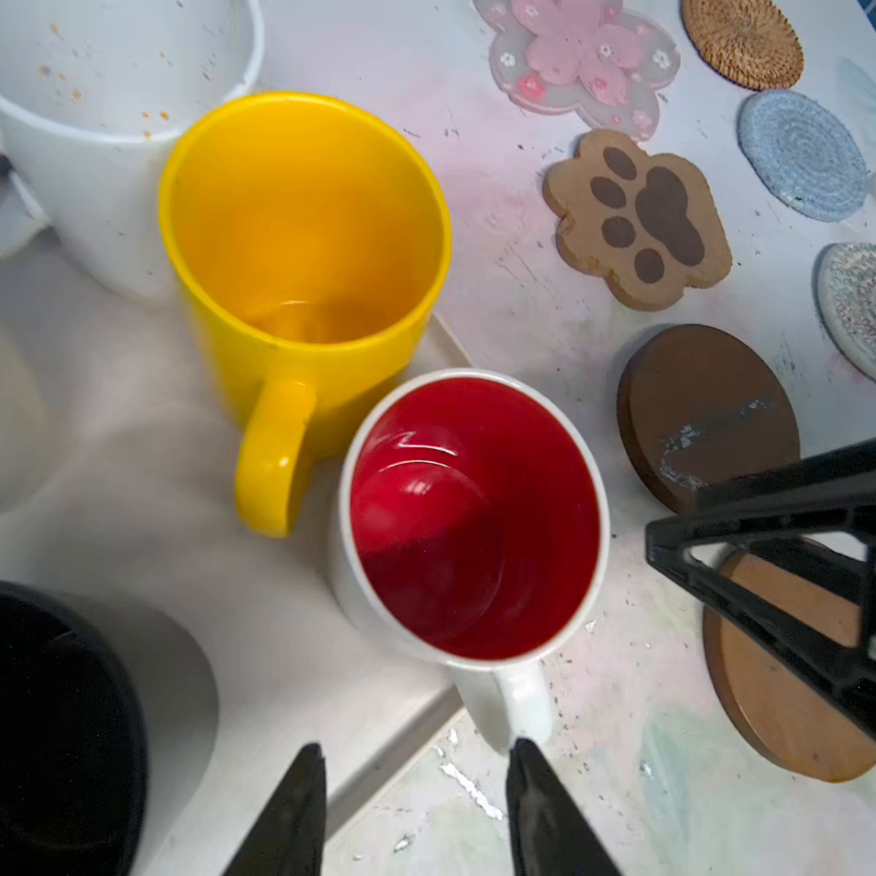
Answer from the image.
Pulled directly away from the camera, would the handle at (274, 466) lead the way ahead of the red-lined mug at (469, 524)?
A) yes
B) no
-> B
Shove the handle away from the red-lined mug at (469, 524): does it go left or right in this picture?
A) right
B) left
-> B
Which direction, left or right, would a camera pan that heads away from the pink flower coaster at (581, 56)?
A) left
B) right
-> A
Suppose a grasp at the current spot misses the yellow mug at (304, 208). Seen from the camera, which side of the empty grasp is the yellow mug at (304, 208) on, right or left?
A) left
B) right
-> A
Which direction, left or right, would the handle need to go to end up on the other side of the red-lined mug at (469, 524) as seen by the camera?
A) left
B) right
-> B
